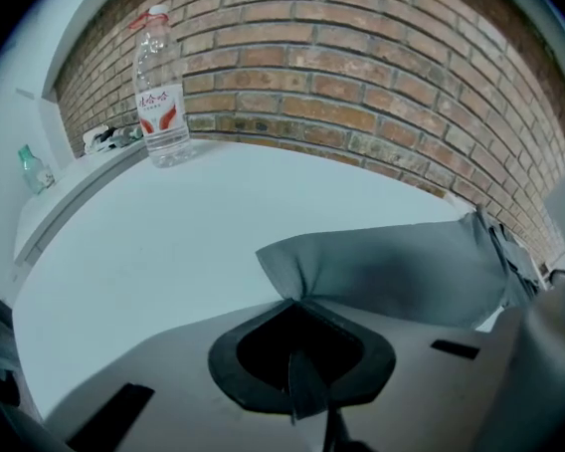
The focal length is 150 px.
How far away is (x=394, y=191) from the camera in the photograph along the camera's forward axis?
0.819 ft

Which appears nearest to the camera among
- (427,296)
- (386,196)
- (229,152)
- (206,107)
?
(427,296)

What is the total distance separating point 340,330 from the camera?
0.202 feet

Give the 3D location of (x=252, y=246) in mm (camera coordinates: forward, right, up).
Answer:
(144, -30, -20)

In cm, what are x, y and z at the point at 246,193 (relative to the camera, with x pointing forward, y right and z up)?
(20.3, -5.0, 4.5)

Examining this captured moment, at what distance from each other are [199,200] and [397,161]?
463 millimetres

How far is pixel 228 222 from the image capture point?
0.538 ft

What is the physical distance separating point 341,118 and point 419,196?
25.5 centimetres

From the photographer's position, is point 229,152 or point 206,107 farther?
point 206,107

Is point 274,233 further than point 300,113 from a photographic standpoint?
No

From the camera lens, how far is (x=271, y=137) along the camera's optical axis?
0.377m

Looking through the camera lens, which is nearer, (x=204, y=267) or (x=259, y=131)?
(x=204, y=267)

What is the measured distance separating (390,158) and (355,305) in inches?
15.65

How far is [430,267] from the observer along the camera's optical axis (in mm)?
125

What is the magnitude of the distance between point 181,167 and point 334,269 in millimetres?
315

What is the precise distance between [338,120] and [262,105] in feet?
0.640

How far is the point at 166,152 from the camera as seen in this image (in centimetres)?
23.5

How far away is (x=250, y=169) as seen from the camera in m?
0.253

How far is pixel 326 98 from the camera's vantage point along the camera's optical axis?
276 mm

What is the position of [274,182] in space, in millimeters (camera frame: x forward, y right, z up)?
(228, -13, 67)

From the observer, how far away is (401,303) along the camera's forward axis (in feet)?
0.359

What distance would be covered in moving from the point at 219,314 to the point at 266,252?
0.067m

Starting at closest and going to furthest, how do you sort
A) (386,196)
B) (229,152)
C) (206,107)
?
(386,196), (229,152), (206,107)
